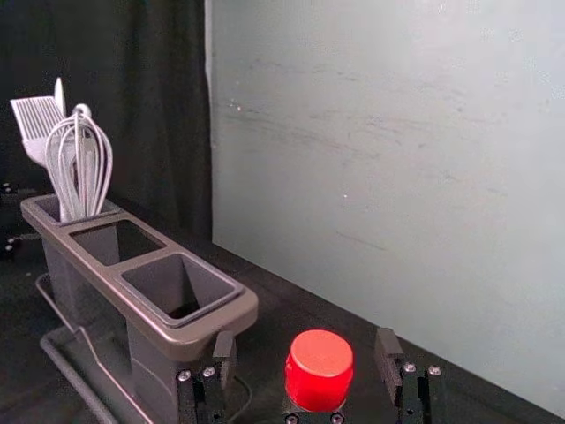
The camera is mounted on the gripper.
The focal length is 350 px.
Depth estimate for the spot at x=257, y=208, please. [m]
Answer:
roughly 0.919 meters
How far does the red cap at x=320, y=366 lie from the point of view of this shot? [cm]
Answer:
roughly 14.8 centimeters
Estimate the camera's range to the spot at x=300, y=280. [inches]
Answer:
roughly 35.3 inches
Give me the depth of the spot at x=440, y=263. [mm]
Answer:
roughly 668 millimeters
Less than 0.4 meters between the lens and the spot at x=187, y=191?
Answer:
no
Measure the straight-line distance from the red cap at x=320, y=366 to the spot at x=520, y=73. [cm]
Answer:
roughly 57.3 centimeters
